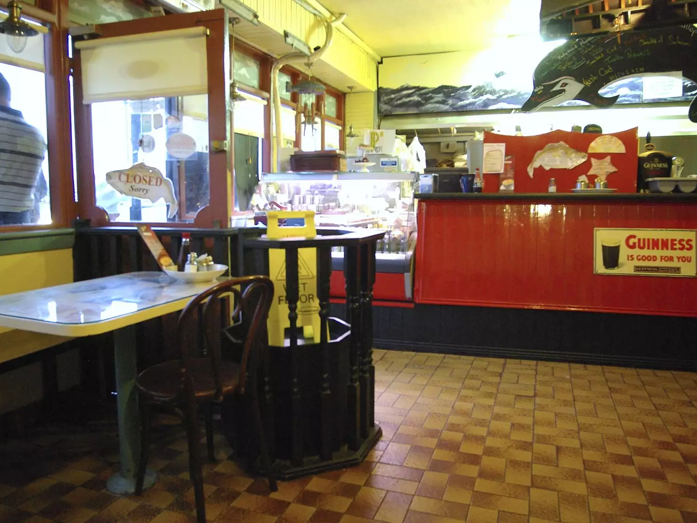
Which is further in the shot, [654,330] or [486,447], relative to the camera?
[654,330]

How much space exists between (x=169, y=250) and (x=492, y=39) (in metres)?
7.17

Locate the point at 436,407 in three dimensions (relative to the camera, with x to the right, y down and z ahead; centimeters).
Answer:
(54, 91, 354)

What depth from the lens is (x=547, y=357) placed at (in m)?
4.60

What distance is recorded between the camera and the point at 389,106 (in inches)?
383

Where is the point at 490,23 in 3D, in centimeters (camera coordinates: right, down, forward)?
(199, -335, 808)

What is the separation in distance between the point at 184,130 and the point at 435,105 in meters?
6.77

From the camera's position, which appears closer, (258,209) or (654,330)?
(654,330)

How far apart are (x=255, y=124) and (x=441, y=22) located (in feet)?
10.1

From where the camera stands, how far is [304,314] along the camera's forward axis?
277cm

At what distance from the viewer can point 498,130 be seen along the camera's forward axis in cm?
907

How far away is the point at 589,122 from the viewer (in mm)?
8968

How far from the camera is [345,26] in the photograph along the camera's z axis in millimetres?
7901

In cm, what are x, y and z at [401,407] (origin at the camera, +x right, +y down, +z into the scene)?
(33, 91, 354)

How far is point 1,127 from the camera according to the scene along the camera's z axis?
3.13m

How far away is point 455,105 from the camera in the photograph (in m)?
9.39

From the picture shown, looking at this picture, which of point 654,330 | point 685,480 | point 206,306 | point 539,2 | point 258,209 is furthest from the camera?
point 539,2

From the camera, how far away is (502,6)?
7340mm

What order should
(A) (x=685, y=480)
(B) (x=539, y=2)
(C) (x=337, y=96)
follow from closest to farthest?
(A) (x=685, y=480) < (B) (x=539, y=2) < (C) (x=337, y=96)

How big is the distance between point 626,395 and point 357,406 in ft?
6.71

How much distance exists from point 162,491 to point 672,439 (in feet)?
8.64

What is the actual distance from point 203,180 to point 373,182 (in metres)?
2.26

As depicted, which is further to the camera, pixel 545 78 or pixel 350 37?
pixel 350 37
